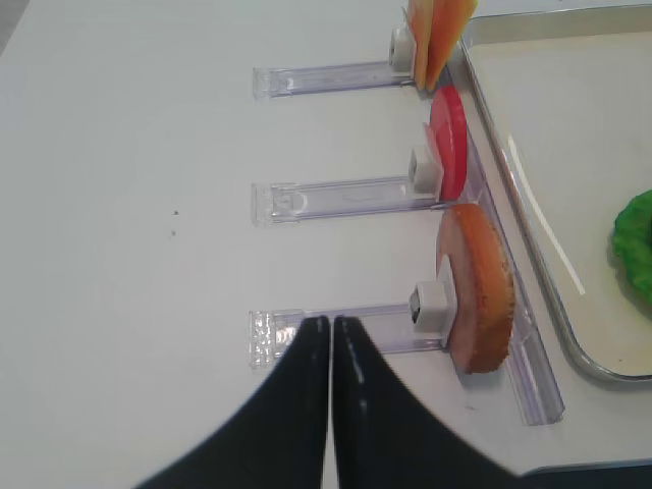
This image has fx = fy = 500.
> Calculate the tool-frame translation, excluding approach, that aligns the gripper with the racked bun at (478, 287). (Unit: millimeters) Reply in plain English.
Move 77 mm to the right and 53 mm down.
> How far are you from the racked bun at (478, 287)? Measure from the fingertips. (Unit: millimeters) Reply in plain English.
It measures 152 mm.
